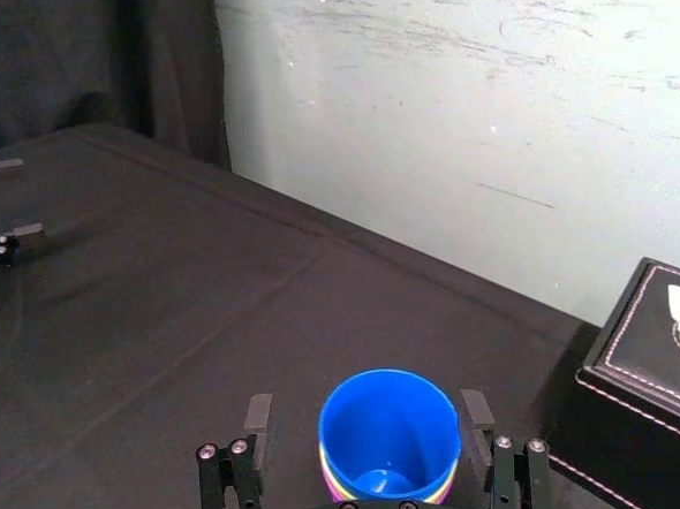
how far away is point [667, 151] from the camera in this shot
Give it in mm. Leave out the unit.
508

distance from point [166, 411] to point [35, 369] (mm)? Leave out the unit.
128

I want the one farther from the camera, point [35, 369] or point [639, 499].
point [35, 369]

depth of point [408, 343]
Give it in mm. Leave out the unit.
378

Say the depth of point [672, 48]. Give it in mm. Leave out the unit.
466

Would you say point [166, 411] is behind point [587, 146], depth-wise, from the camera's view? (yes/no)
no

